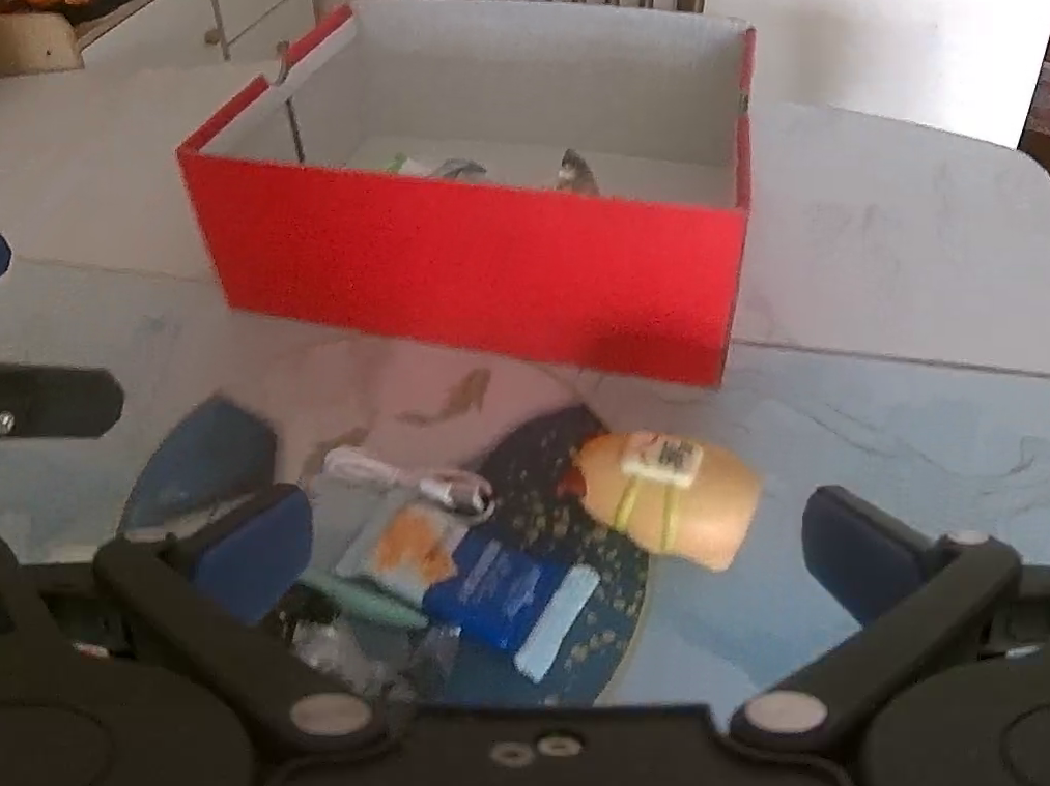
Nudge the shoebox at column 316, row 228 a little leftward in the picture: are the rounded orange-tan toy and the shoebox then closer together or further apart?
further apart
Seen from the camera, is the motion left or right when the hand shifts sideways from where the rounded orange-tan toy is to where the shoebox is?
left
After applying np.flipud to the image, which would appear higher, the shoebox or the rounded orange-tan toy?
the rounded orange-tan toy
